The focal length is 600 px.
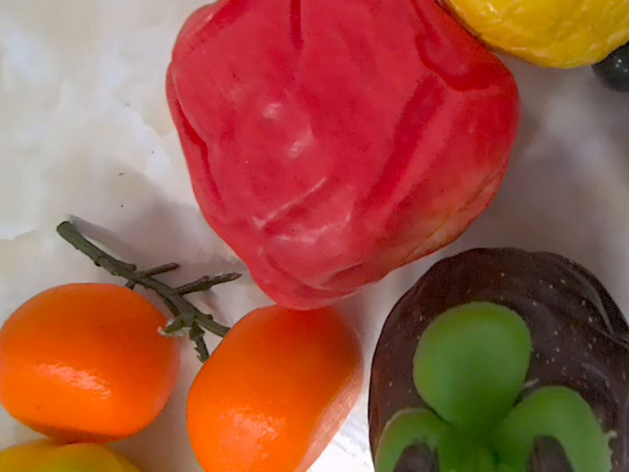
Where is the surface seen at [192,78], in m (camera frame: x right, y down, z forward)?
(-0.021, -0.028, 0.117)

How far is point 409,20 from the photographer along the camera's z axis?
10.6 centimetres

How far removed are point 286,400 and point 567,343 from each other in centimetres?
6.4

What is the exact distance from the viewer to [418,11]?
10.8 cm

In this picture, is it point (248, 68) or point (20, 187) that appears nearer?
point (248, 68)

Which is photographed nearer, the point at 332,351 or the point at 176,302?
the point at 332,351

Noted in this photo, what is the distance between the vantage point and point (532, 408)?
0.340 ft

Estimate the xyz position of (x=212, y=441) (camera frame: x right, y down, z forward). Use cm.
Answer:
(-2.0, 4.1, 15.0)

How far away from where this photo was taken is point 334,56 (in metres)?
0.102

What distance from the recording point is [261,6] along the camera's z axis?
0.109 metres

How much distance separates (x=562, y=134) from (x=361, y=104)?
0.071 meters

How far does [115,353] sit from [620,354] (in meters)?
0.118

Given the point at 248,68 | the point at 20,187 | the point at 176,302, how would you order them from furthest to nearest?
the point at 20,187, the point at 176,302, the point at 248,68

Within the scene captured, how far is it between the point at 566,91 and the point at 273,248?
8.5 centimetres

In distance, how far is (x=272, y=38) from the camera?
0.106 m

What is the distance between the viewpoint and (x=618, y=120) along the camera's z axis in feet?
0.456

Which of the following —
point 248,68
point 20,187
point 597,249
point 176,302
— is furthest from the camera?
point 20,187

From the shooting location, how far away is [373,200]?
10.5 centimetres

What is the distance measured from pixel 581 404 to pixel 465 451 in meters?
0.022

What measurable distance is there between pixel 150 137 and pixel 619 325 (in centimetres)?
14.0

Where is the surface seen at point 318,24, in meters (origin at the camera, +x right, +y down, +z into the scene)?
(0.001, -0.034, 0.103)

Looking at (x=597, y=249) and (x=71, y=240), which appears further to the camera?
(x=71, y=240)

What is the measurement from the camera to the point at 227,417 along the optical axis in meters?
0.147
